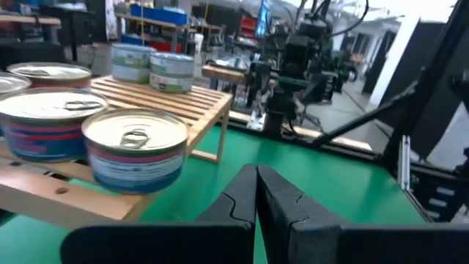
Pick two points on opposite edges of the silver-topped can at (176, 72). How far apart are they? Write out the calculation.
Actual span ~ 8.2 cm
Endpoints: (150, 71), (193, 74)
Apparent span = sqrt((193 - 150)**2 + (74 - 71)**2) = 43 px
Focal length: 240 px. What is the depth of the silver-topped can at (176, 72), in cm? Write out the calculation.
Depth = focal length * actual span / apparent span = 240 * 8.2 / 43 = 45.8 cm
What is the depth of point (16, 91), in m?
0.225
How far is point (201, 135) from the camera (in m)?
0.340
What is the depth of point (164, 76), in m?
0.449
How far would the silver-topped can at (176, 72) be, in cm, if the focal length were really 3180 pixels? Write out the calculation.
Depth = focal length * actual span / apparent span = 3180 * 8.2 / 43 = 606.4 cm
